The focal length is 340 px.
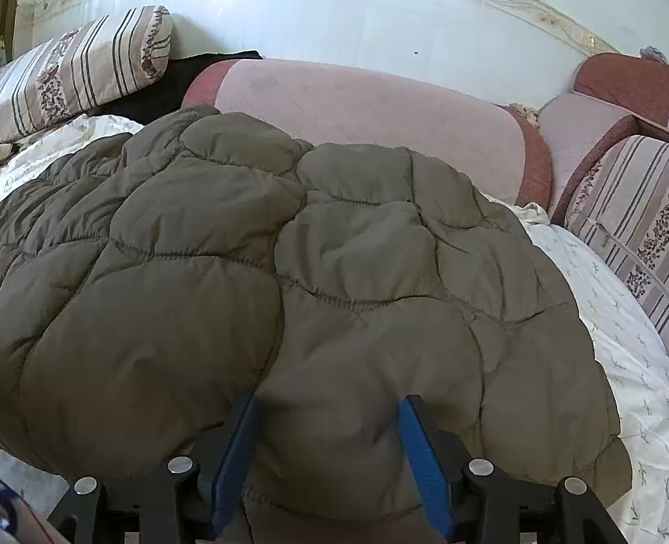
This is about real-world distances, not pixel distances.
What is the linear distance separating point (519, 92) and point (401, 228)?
0.896 m

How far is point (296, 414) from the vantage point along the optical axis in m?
0.106

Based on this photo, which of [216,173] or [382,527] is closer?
[382,527]

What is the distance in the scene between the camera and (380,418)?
0.362ft

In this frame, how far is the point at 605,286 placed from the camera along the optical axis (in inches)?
16.95

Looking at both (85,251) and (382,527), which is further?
(85,251)

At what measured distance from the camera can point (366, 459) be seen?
0.100 m

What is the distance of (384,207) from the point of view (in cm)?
22.1

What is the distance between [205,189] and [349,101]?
501 mm

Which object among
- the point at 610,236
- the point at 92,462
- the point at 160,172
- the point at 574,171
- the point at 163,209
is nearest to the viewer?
the point at 92,462

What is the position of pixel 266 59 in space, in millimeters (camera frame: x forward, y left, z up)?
(629, 147, 478)

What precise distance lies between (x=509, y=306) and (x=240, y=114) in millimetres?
253

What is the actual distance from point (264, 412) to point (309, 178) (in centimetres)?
17.3

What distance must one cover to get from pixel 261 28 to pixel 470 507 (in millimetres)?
997

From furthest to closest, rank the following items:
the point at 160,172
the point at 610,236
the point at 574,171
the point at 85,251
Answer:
the point at 574,171, the point at 610,236, the point at 160,172, the point at 85,251

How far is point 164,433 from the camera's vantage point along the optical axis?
0.297 feet

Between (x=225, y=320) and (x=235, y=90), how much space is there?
60.8cm

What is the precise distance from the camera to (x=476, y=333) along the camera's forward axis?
0.155 metres

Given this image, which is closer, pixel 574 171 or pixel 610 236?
pixel 610 236

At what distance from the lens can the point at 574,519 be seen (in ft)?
0.142

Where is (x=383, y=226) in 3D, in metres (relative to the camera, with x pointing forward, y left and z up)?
(0.197, -0.029, 0.027)

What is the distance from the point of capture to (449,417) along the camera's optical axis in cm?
11.7

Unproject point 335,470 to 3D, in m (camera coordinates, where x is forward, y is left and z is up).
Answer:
(0.097, 0.000, -0.065)
